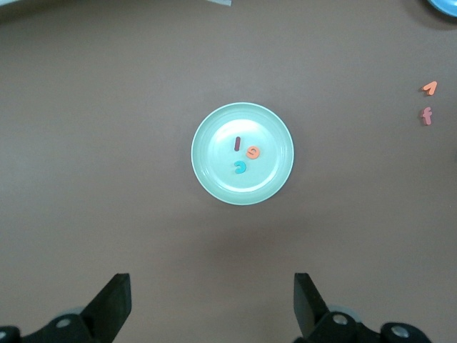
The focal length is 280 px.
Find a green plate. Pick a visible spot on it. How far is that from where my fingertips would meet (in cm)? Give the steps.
Where the fingertips would meet: at (213, 279), depth ≈ 16.4 cm
Green plate: at (241, 153), depth ≈ 55.0 cm
Forward = object depth - fingertip depth = 55.0 - 16.4 = 38.6 cm
Right of the fingertips ≈ 3.2 cm
Down from the fingertips ≈ -10.3 cm
Distance = sqrt(forward^2 + right^2 + down^2) = sqrt(38.6^2 + 3.2^2 + (-10.3)^2) = 40.1 cm
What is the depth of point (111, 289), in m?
0.129
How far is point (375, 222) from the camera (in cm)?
56.0
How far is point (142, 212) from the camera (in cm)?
57.5
